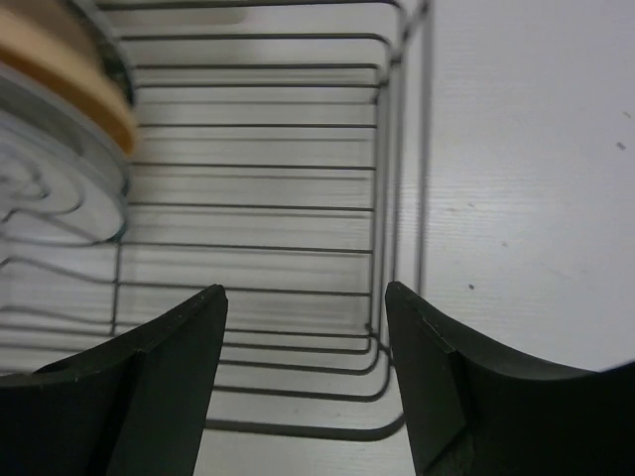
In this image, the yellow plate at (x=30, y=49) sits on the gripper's left.
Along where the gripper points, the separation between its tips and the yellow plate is 11.6 centimeters.
